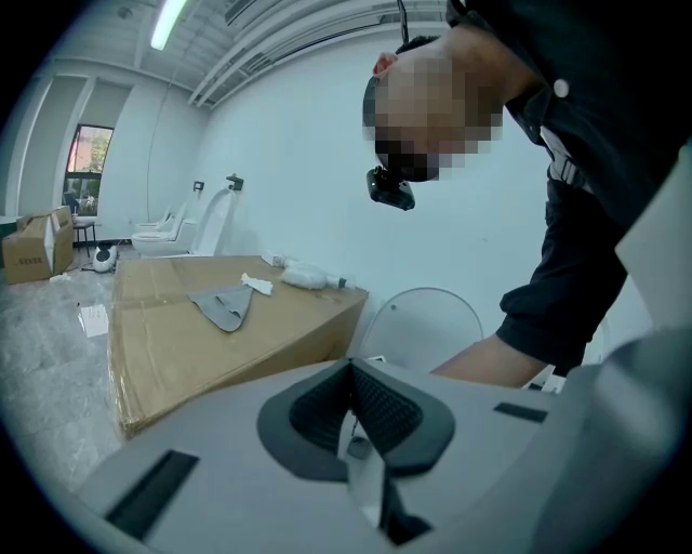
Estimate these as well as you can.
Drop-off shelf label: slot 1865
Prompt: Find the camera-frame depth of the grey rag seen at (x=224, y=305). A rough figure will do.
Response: 340 mm

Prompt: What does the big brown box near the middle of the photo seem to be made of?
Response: It seems to be made of cardboard.

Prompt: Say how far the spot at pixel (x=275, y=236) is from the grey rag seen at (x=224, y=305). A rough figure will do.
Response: 759 mm

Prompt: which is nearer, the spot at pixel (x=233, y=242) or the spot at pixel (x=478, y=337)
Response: the spot at pixel (x=478, y=337)

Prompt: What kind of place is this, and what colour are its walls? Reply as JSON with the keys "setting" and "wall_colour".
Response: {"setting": "indoor room", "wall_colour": "white"}

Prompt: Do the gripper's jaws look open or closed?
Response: Closed, or nearly so

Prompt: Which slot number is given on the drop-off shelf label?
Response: Slot 1865

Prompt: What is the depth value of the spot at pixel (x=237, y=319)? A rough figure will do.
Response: 316 mm

